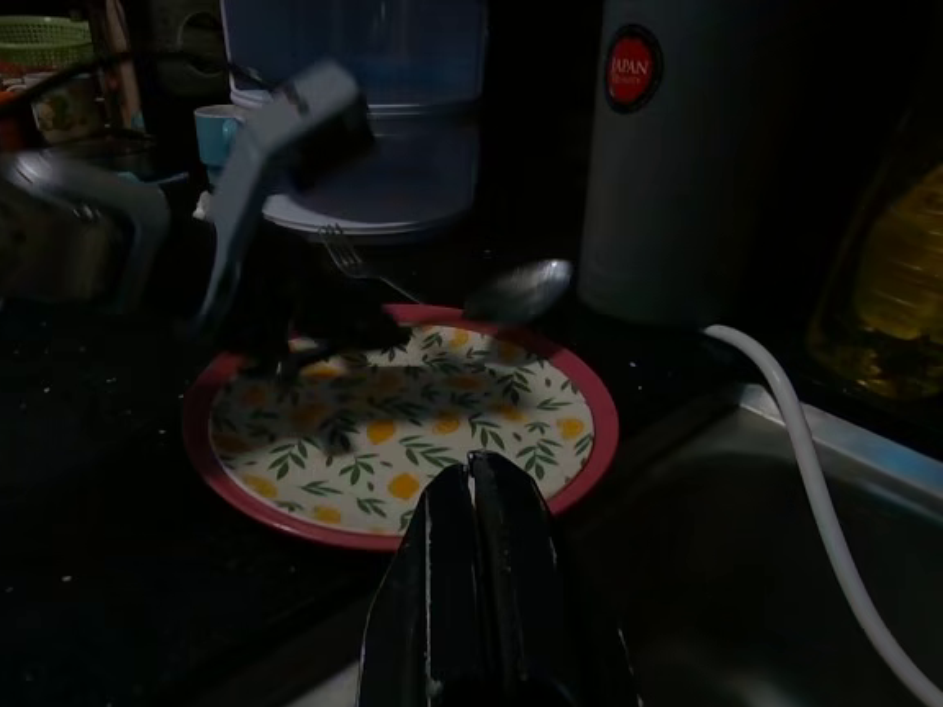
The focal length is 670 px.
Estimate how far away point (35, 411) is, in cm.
35.1
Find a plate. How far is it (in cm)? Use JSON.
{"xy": [329, 459], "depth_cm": 31.6}
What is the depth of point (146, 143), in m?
0.800
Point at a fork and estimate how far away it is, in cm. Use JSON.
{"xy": [338, 244], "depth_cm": 55.7}
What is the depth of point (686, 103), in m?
0.378
